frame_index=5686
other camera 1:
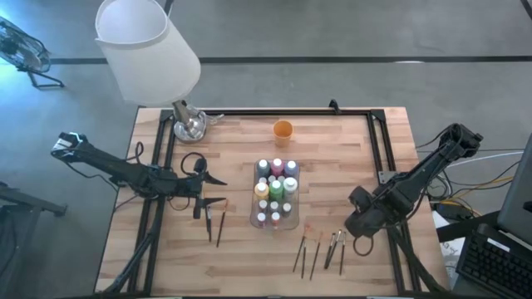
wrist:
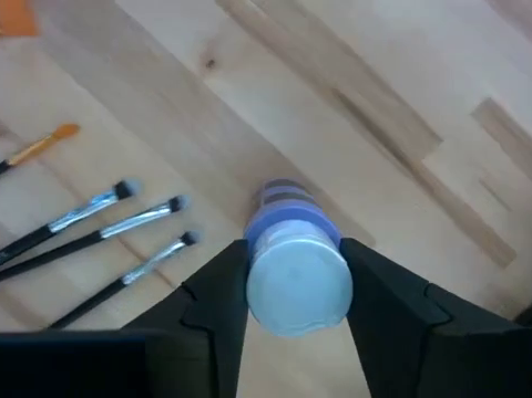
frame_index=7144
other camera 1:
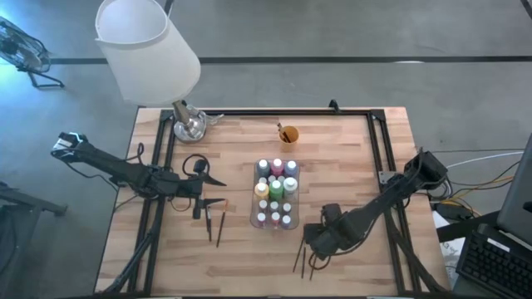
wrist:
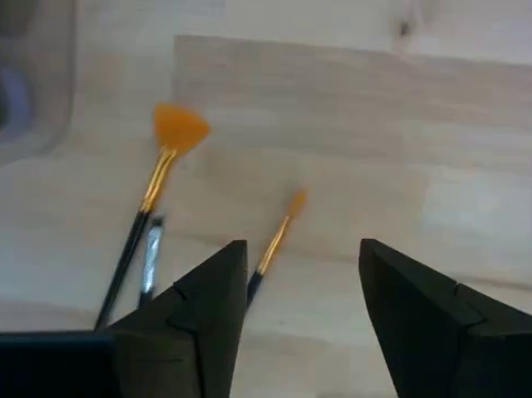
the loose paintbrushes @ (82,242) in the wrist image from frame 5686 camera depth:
20 centimetres
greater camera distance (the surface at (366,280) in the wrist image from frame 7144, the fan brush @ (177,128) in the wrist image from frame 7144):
the fan brush @ (177,128) in the wrist image from frame 7144
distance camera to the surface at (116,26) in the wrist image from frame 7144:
15 centimetres
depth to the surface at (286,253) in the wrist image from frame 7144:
17 centimetres
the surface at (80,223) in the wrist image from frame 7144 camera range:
17 centimetres
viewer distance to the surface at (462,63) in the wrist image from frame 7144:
14 centimetres
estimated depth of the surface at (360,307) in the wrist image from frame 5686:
9 centimetres
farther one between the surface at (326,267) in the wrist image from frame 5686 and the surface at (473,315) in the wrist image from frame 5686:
the surface at (326,267) in the wrist image from frame 5686
